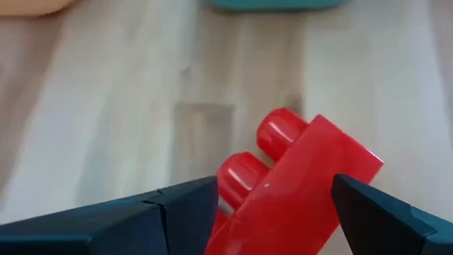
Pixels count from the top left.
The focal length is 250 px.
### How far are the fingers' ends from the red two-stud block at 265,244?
26 millimetres

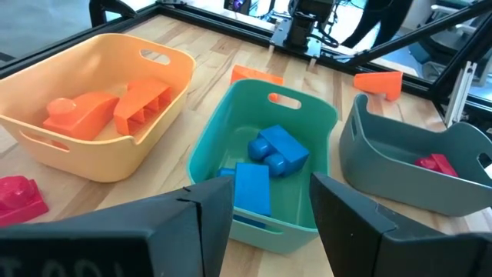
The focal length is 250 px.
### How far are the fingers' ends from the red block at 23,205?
245 millimetres

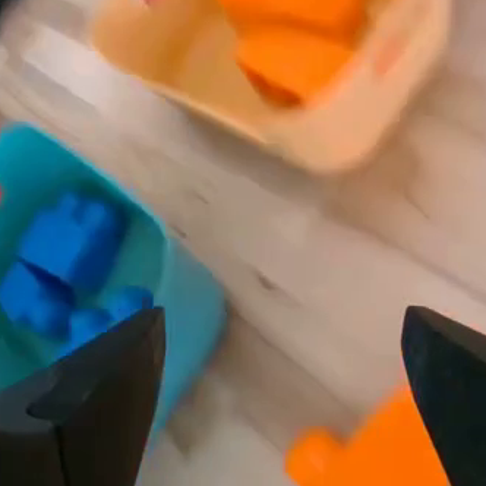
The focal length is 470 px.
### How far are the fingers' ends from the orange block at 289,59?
206 millimetres

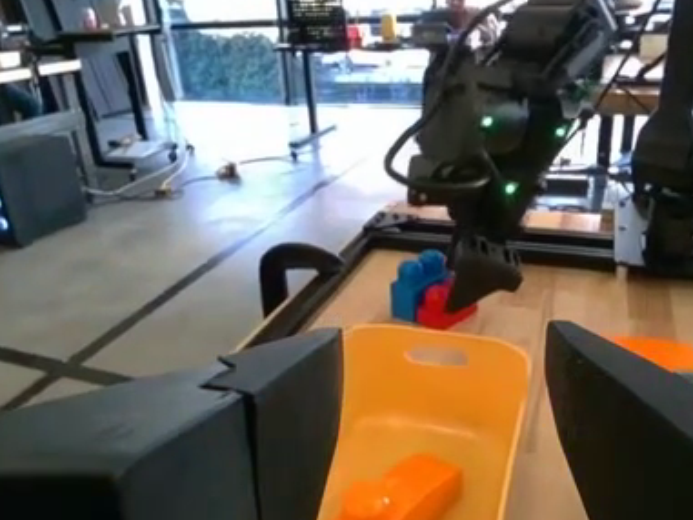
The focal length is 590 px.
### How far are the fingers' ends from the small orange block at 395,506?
265 millimetres

